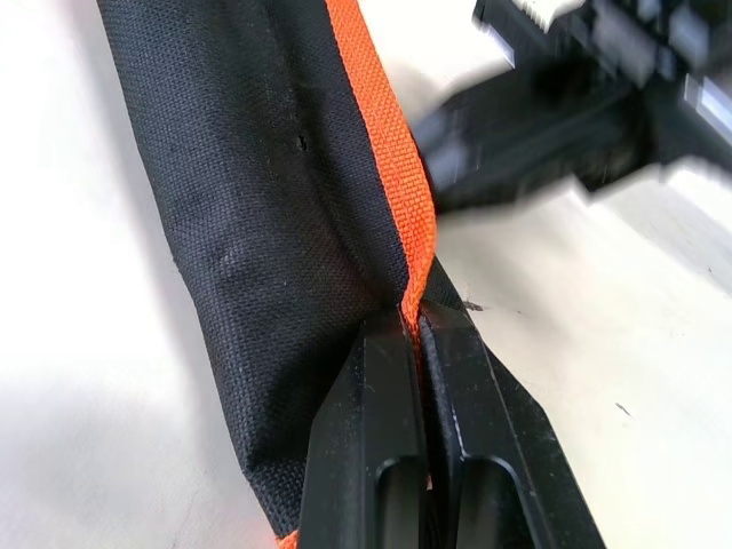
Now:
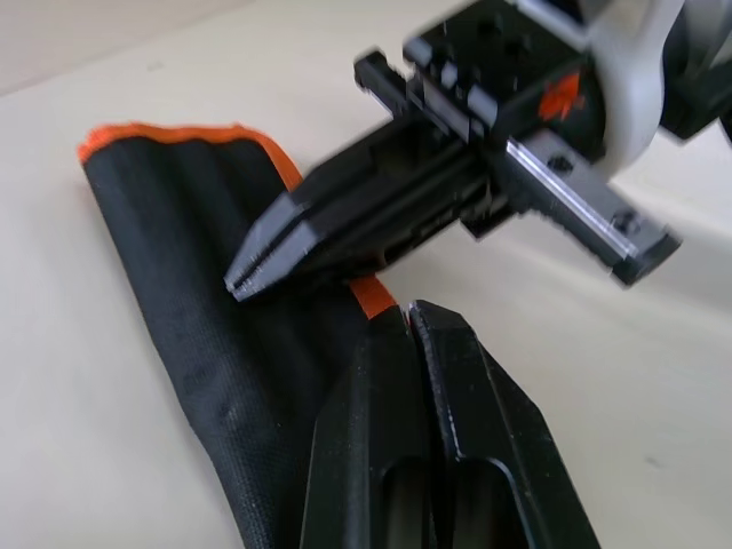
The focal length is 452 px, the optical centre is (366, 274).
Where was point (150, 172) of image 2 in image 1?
out of view
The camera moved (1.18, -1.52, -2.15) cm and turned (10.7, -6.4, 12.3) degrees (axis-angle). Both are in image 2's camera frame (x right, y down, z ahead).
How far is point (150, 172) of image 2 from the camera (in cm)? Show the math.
In image 1: out of view, so can't triangulate
Estimated depth ≈ 14.5 cm
